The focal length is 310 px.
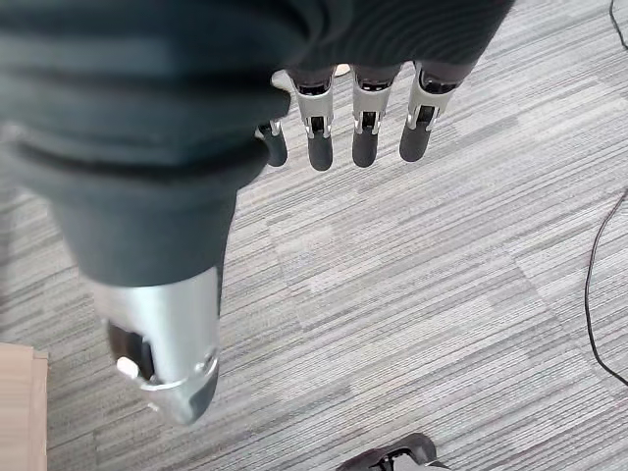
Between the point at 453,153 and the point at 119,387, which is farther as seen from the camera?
the point at 453,153

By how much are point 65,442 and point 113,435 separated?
87mm

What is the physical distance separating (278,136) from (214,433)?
1.723ft

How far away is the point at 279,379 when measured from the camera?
537 millimetres

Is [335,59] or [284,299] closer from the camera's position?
[335,59]

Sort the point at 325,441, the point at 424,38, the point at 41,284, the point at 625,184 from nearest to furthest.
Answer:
the point at 424,38, the point at 325,441, the point at 625,184, the point at 41,284

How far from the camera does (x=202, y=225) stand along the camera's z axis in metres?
0.07

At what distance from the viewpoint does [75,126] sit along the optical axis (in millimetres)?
51

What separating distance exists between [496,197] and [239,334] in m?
0.56

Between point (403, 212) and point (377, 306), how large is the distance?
0.20 m

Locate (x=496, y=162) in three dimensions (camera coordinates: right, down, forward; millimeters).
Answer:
(398, -178, 629)

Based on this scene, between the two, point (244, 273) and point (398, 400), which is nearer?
point (398, 400)

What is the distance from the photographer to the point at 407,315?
54.9 centimetres

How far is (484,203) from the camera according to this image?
1.977 feet

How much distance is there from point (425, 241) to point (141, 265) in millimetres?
595

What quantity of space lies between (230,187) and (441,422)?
56.0 centimetres

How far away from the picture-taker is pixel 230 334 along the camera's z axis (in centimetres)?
57.8

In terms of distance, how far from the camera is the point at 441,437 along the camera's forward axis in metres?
0.48

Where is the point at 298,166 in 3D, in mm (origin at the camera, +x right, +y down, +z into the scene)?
(-1, -191, 701)

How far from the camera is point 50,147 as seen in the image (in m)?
0.05

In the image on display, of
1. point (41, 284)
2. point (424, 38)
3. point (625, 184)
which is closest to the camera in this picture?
point (424, 38)

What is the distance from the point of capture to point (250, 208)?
2.216 ft

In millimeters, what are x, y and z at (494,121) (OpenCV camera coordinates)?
(417, -277, 665)
